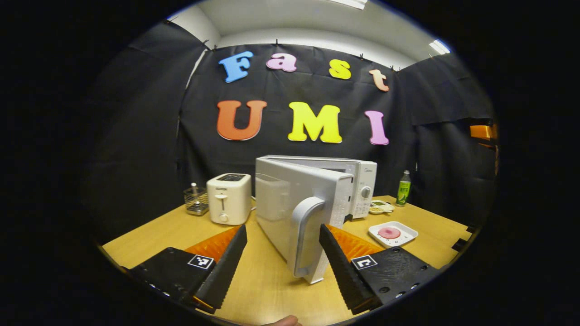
the camera and the spot at pixel column 329, row 72 more than 2 metres apart? (Y/N) N
Tell me how far into the scene the spot at pixel column 285, row 216 sits, measured from the camera. Answer in m. Digits only. 0.245
Which is nearer to the camera, would you say: the spot at pixel column 194, row 232 or the spot at pixel column 180, row 198? spot at pixel column 194, row 232
